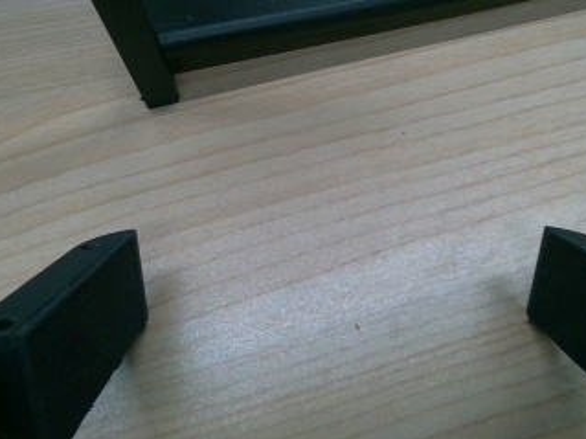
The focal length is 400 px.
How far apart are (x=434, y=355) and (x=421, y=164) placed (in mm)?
48

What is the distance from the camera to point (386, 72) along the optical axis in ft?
0.394

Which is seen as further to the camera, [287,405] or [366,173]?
[366,173]

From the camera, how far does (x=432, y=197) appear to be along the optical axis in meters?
0.100

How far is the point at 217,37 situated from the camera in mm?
105

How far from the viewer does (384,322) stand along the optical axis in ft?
0.284

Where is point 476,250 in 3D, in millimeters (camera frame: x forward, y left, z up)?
(94, -43, -7)

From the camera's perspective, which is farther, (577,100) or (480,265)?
(577,100)

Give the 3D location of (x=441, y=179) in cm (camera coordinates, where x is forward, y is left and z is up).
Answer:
(10.3, -3.9, 1.0)

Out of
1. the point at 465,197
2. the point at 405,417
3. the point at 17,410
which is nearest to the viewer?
the point at 17,410

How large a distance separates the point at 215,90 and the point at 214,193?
0.035 metres

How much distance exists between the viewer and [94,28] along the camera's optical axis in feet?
0.425

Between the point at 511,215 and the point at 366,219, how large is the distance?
36 mm

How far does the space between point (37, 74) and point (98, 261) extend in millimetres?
87

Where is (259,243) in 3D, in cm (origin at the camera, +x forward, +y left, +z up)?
(9.5, 0.8, -0.6)

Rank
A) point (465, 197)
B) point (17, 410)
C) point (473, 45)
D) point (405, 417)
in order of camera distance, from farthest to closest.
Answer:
point (473, 45), point (465, 197), point (405, 417), point (17, 410)

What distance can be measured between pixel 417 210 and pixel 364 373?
41 millimetres

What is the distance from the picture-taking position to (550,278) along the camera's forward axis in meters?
0.074

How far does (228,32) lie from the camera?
0.345 ft

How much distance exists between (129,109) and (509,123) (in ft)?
0.353

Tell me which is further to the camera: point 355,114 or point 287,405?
point 355,114

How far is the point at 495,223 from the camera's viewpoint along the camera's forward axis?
9.7 cm

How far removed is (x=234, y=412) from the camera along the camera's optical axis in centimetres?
7.9
